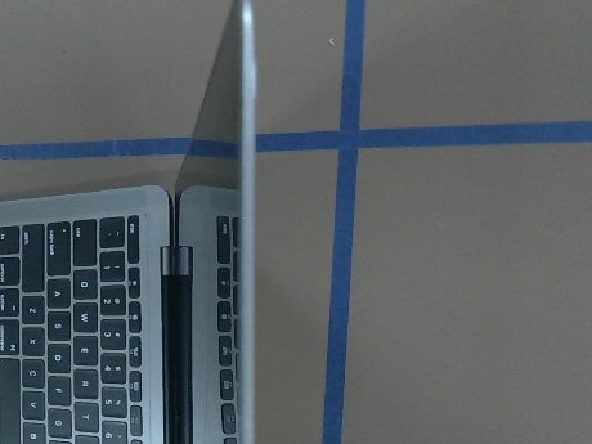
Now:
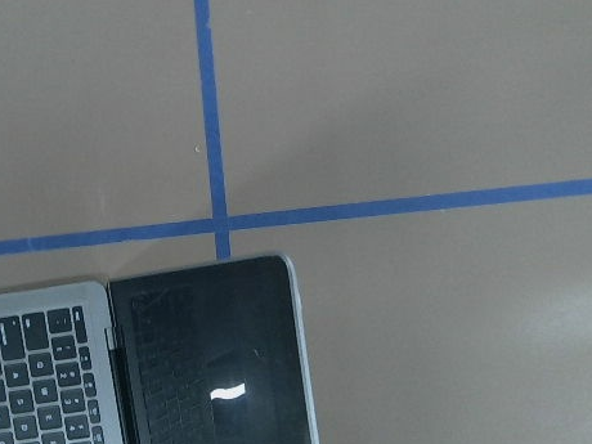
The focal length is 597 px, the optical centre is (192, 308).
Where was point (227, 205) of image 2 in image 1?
[361, 115]
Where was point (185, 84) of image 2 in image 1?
out of view
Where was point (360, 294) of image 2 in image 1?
[536, 251]
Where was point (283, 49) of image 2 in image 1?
out of view
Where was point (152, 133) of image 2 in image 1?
[278, 17]
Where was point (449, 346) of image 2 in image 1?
out of view
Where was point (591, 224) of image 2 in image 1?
out of view
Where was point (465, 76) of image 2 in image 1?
out of view
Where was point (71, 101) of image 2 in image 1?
out of view
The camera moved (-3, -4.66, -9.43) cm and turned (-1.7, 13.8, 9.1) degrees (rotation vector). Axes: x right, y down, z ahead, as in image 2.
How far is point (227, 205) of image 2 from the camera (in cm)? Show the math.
Match in image 1: (361, 115)
Lens distortion: small
Without the rotation = (361, 115) rotated by (1.7, -13.8, -9.1) degrees = (182, 89)
Parallax in y = 89 − 205 = -116 px
Pixels from centre = 89 − 308 = -219 px
Depth = (focal length × move down − pixels from centre × move ahead) / parallax = (597 × (-4.66) − (-219) × (-9.43)) / (-116) = (-2782.02 − 2065.17) / (-116) = -4847.19 / (-116) = 41.8 cm
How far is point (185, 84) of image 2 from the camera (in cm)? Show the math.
Match in image 1: out of view, so can't triangulate
Estimated depth ≈ 41.0 cm
